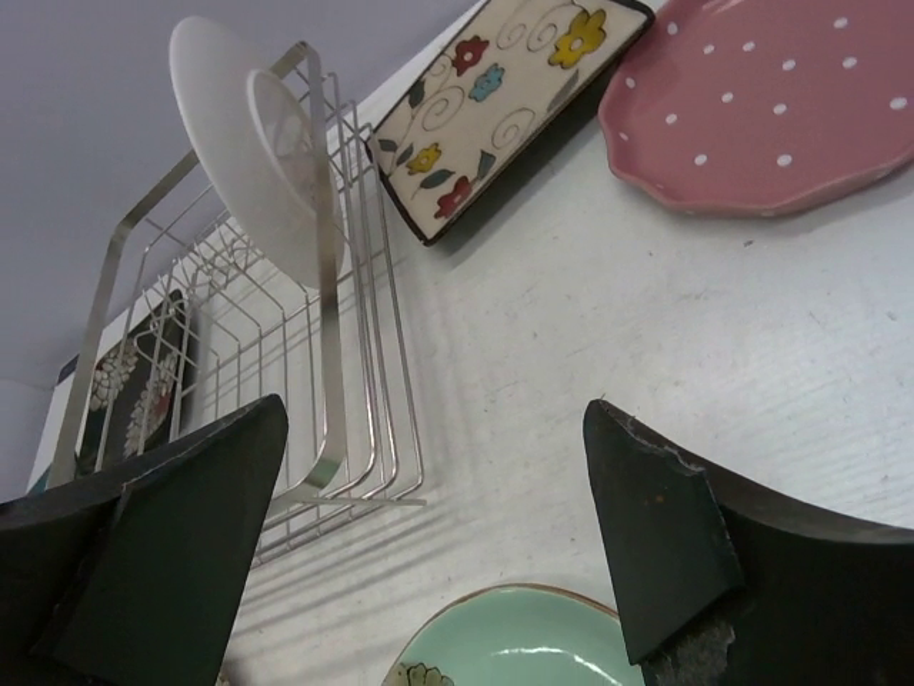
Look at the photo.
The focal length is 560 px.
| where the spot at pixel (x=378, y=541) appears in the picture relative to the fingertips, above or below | below |
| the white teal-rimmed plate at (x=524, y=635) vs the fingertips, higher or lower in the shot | lower |
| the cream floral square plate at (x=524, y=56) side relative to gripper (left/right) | right |
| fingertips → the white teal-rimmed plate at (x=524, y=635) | 169 millimetres |
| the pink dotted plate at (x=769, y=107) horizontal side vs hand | right |
